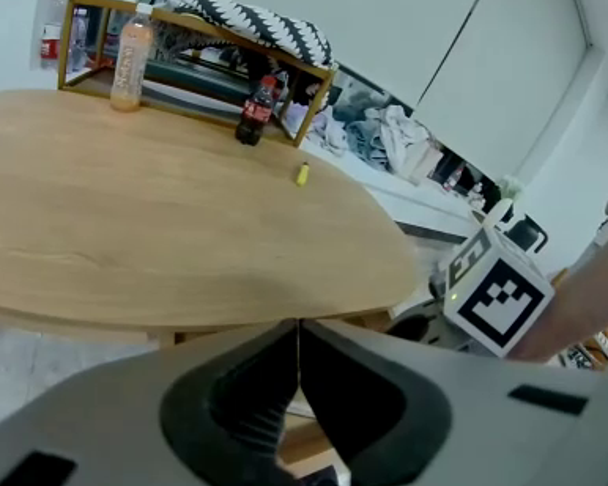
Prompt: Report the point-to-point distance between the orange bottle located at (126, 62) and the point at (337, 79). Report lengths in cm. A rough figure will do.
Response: That's roughly 115 cm.

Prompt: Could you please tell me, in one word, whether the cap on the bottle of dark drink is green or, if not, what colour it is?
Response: Red

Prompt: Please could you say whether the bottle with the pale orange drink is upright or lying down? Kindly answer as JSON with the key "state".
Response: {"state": "upright"}

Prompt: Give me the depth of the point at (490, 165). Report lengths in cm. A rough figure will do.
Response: I'd say 177 cm.

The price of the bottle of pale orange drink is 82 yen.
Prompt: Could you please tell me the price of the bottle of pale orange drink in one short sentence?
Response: The bottle of pale orange drink costs 82 yen.

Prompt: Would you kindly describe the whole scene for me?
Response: A dark gripper points towards a light wooden table with a rounded edge, which holds two drink bottles and a small yellow object. Behind it are a wooden-framed rack with a black-and-white patterned cloth on top and a white surface with clothes piled on it. On the right, an arm is near a white cube with black-and-white markers on its faces.

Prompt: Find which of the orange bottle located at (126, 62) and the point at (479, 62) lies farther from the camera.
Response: The point at (479, 62) is farther.

